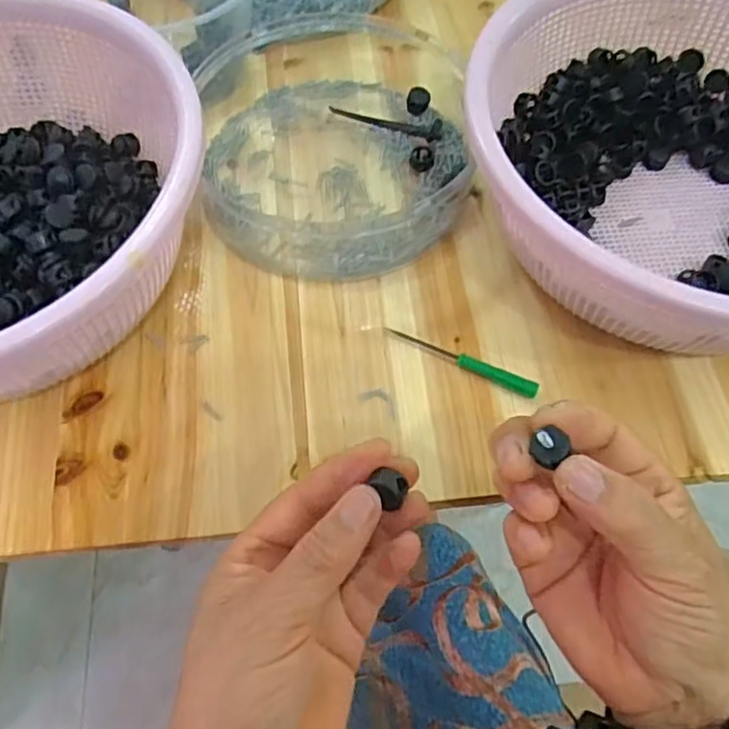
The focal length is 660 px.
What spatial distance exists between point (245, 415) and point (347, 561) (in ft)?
0.530

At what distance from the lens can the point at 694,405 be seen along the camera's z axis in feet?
1.269

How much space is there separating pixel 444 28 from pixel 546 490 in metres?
0.469

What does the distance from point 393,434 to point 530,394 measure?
84mm

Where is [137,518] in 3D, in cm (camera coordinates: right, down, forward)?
(-12.3, 8.3, 35.7)

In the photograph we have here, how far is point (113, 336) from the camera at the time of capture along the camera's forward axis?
36.3 cm

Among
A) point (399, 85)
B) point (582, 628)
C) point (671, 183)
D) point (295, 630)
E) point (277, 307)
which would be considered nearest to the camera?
point (295, 630)

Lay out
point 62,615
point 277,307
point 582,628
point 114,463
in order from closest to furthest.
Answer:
point 582,628
point 114,463
point 277,307
point 62,615

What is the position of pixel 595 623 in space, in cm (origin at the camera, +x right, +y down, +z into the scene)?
(9.1, 10.1, 25.9)

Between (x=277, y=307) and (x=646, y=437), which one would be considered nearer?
(x=646, y=437)

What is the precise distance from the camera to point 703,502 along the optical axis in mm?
1147

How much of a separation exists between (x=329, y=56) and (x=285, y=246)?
204 millimetres

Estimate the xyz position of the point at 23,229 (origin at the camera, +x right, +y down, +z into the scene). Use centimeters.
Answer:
(-19.6, -7.8, 38.1)

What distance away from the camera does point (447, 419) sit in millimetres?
382

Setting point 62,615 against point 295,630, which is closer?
point 295,630

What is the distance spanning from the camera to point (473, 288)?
0.431m

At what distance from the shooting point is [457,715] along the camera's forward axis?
0.533 metres

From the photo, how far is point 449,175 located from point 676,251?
0.522ft

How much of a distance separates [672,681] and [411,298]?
0.841 ft

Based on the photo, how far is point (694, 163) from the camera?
470 mm

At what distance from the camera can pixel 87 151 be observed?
1.451ft

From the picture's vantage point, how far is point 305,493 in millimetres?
270

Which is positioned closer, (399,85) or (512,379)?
(512,379)
